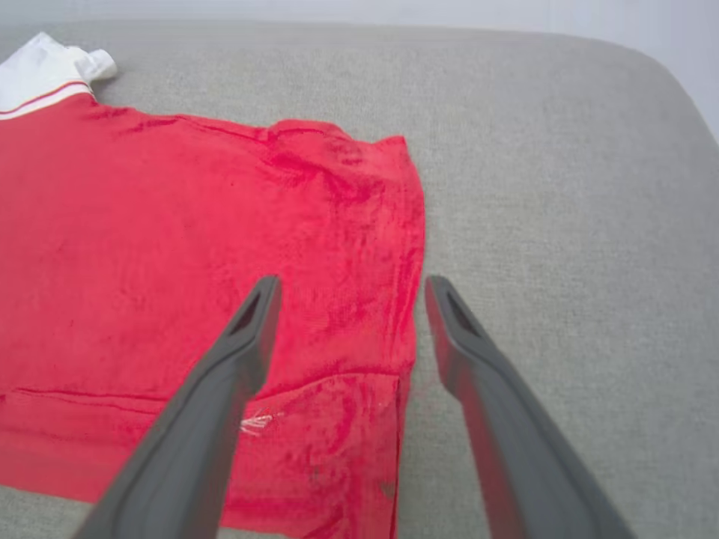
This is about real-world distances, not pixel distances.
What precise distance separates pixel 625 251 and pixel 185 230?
0.285m

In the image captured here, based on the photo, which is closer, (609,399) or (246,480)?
(246,480)

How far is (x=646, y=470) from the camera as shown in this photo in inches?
7.27

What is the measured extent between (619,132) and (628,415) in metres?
0.224

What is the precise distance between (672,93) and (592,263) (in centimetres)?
23.9

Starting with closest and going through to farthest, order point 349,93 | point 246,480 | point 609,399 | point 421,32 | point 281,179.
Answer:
point 246,480, point 609,399, point 281,179, point 349,93, point 421,32

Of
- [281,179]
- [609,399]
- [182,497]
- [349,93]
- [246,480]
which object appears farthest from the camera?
[349,93]

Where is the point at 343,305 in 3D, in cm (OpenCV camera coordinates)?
(-0.9, 2.0, 20.8)

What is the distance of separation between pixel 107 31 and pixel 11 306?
1.055 feet

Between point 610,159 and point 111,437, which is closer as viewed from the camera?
point 111,437

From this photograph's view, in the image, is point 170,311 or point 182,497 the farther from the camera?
point 170,311

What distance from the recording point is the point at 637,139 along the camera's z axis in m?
0.291

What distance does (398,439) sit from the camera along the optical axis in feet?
0.601

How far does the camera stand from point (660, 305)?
224 mm

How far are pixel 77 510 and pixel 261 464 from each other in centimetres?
10.1

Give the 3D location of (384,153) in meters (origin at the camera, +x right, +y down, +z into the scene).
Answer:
(0.017, -0.083, 0.259)

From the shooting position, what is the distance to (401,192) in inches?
9.31

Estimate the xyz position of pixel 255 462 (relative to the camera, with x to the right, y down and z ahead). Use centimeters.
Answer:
(-5.1, 9.3, 17.4)

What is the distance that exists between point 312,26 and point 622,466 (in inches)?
17.23

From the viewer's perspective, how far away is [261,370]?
0.084 m

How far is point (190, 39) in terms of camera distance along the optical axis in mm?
350

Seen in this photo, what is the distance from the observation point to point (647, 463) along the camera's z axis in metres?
0.186

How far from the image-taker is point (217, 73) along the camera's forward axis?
314mm
